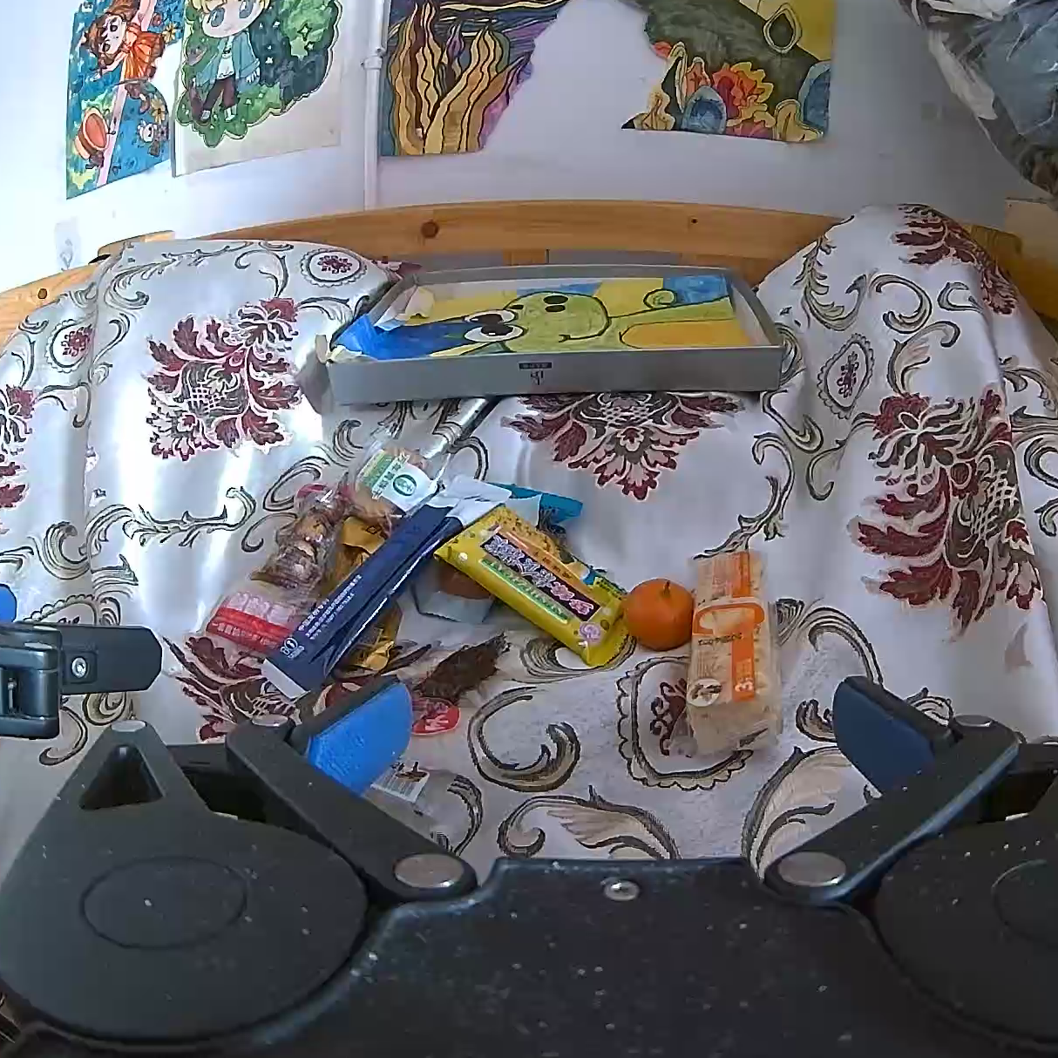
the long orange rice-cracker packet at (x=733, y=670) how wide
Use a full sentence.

Measured across, the long orange rice-cracker packet at (x=733, y=670) comes to 3.5 cm.

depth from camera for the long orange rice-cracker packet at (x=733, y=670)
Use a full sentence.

From the lens, the long orange rice-cracker packet at (x=733, y=670) is about 24.7 cm away.

